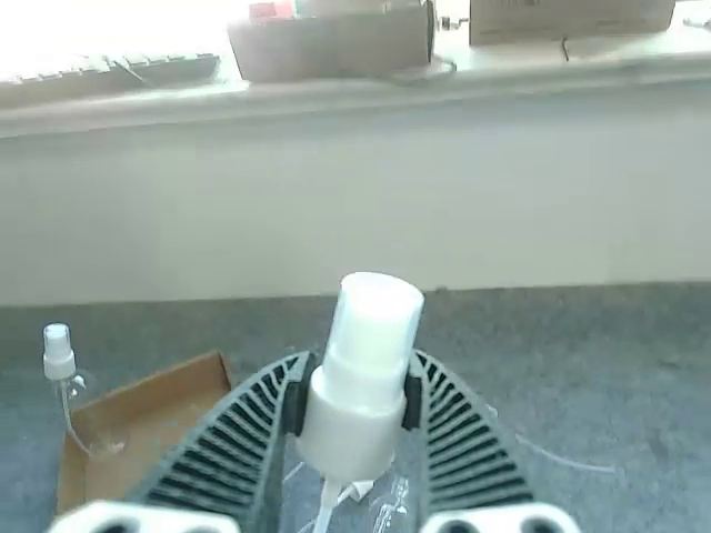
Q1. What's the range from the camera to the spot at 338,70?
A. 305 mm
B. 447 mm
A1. B. 447 mm

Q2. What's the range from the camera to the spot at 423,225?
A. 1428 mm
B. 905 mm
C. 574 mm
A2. C. 574 mm

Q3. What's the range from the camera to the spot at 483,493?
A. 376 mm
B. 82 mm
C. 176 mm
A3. B. 82 mm

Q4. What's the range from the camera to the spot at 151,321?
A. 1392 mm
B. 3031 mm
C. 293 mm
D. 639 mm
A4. D. 639 mm

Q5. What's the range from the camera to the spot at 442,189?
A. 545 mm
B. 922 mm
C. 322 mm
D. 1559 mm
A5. A. 545 mm

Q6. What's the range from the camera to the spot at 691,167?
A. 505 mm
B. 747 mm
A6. A. 505 mm

